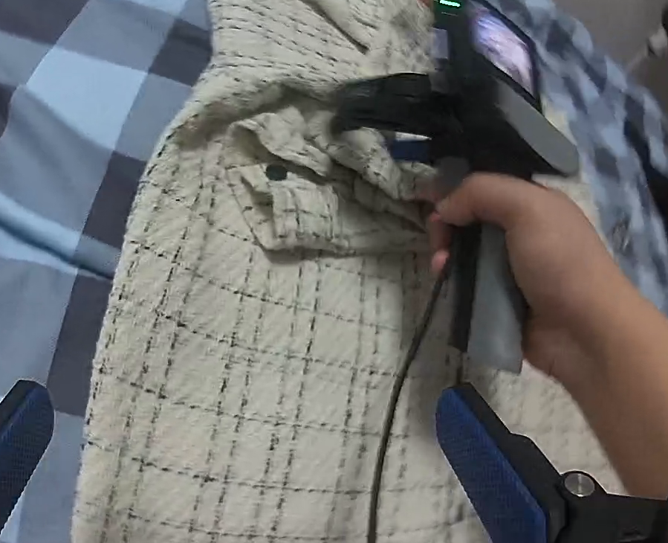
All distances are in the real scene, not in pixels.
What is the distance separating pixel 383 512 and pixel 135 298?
194mm

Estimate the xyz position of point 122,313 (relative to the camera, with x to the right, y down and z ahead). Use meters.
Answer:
(-0.103, 0.022, 0.208)

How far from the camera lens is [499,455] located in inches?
3.47

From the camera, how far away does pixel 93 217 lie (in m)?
0.223

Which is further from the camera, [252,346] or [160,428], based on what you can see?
[252,346]

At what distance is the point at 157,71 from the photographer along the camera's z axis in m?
0.296

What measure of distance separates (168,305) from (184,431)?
0.065 metres

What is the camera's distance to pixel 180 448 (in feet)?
0.683

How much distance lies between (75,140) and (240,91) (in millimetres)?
113

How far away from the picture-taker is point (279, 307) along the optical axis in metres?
0.263

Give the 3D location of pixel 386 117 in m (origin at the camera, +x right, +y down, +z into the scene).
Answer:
(0.030, -0.081, 0.235)

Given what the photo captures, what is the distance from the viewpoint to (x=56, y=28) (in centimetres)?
26.5

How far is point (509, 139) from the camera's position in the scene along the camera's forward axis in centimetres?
19.1

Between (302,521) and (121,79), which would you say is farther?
(121,79)

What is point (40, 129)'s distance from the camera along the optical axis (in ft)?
0.725

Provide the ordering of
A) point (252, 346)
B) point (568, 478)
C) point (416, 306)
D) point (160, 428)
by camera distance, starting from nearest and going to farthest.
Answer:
point (568, 478)
point (160, 428)
point (252, 346)
point (416, 306)

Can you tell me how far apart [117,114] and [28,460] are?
9.77 inches

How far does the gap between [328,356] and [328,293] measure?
40 mm

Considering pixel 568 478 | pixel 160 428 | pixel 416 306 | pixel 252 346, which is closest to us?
pixel 568 478

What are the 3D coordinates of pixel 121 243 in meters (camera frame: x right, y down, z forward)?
(-0.114, -0.015, 0.227)

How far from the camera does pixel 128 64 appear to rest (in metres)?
0.285

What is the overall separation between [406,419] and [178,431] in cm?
14.5

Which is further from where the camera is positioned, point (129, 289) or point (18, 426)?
point (129, 289)
